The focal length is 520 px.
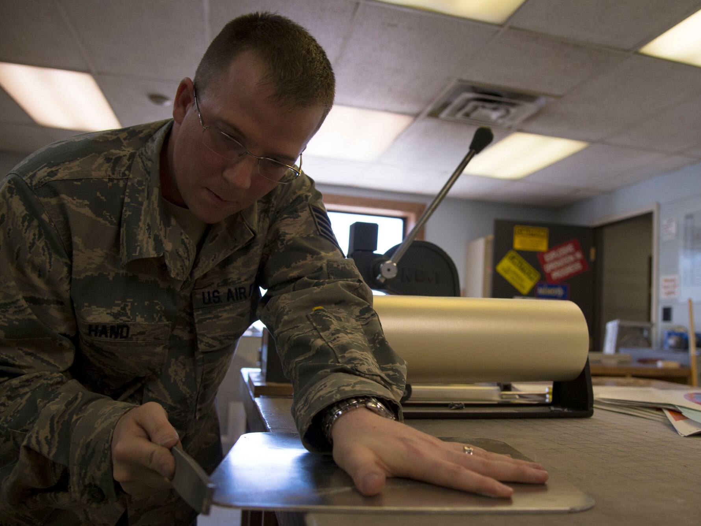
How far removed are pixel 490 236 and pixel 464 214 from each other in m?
0.54

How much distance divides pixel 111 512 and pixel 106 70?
279cm

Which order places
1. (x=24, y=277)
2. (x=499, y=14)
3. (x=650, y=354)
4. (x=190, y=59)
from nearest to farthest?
(x=24, y=277) → (x=499, y=14) → (x=190, y=59) → (x=650, y=354)

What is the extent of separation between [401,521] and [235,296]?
0.53m

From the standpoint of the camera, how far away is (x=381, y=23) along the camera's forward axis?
2362mm

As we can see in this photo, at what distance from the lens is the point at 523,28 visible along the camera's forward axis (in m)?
2.34

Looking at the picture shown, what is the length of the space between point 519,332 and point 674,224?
3906 mm

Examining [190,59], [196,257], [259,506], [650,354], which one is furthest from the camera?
[650,354]

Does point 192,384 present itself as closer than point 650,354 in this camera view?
Yes

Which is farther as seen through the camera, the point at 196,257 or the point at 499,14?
the point at 499,14

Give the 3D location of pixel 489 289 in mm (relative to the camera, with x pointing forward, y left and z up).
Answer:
(4846, -1281, -239)

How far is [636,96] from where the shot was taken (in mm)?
2930

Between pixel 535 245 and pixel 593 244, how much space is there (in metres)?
0.74

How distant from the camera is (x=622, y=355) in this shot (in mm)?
2667

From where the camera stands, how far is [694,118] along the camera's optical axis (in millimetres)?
3157

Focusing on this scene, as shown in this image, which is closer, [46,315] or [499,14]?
[46,315]

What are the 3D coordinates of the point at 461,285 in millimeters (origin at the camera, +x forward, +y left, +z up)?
(5646, -1194, -245)

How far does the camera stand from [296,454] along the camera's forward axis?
1.74ft

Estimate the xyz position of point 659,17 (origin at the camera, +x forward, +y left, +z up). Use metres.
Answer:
(2.22, -1.30, 1.03)

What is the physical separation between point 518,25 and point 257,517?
229 cm

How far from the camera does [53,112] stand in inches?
141

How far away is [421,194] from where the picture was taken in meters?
5.28

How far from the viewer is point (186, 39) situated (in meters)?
2.57
